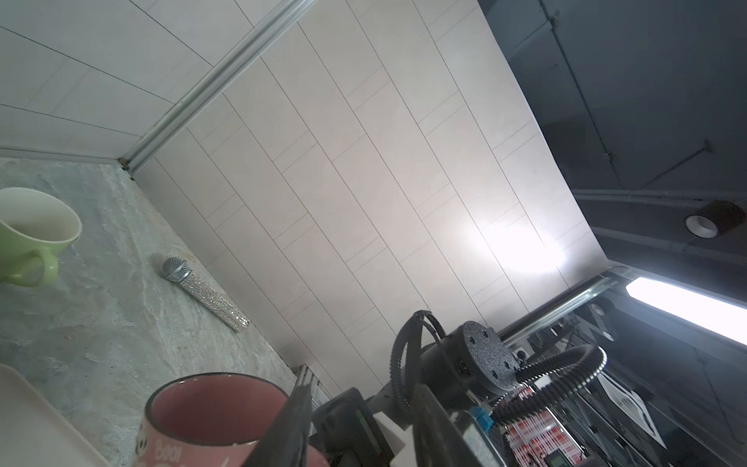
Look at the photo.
The along-axis distance from the fingertips to the pink mug at (208, 417) works out to 0.055 meters.
The end effector points straight at the pink mug at (208, 417) after shifting 0.106 meters to the left and 0.094 meters down.
